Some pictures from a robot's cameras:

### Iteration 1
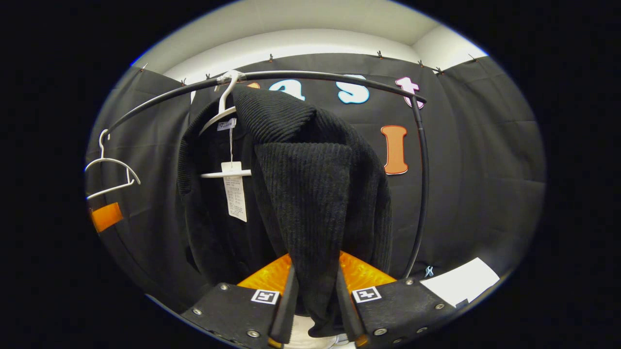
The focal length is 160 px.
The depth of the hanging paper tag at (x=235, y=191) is 198 mm.

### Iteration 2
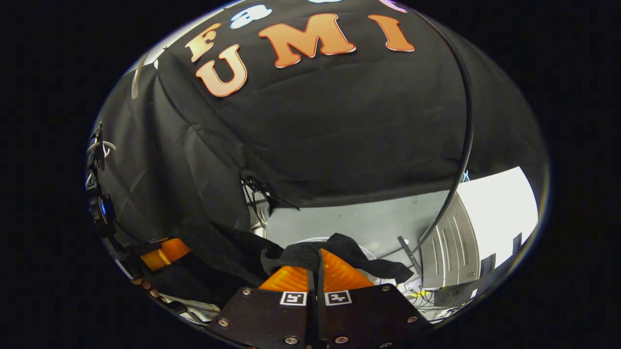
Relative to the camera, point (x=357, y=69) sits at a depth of 480 mm.
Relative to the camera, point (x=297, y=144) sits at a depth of 823 mm.

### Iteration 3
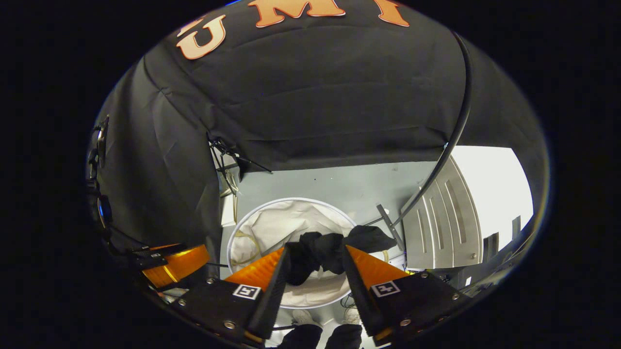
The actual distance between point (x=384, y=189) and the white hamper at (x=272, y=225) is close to 803 mm.
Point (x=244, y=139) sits 868 mm from the camera.

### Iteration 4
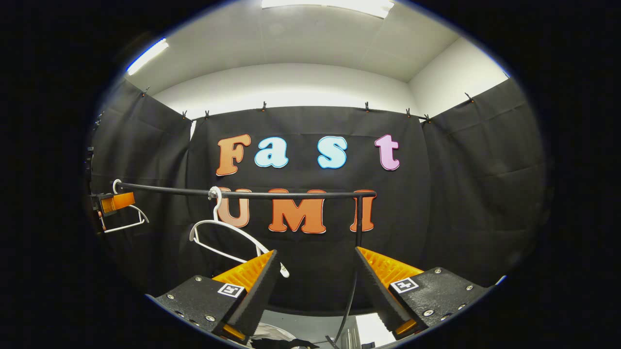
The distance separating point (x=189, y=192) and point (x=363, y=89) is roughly 1886 mm.
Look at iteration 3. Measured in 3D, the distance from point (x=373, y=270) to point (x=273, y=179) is 1063 mm.
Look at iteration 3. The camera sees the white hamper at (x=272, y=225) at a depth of 472 mm.
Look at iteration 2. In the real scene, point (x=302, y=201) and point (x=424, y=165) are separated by 951 mm, point to point.
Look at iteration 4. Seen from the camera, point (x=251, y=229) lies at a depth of 942 mm.
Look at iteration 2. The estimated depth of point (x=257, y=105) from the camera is 654 mm.
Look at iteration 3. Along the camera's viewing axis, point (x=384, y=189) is 964 mm out.
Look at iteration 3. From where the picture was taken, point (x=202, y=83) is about 487 mm away.
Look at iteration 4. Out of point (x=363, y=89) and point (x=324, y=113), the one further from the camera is point (x=363, y=89).
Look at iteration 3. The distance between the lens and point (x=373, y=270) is 94 mm.
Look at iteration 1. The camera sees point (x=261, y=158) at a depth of 102 mm.
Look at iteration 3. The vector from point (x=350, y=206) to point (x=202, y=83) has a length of 1203 mm.
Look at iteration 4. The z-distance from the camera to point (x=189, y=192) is 306 mm.
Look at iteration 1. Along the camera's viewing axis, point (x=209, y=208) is 213 mm out.
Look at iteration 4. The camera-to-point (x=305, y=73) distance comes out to 1427 mm.
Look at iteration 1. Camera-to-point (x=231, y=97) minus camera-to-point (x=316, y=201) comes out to 90 mm.
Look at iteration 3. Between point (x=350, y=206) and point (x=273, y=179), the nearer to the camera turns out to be point (x=350, y=206).
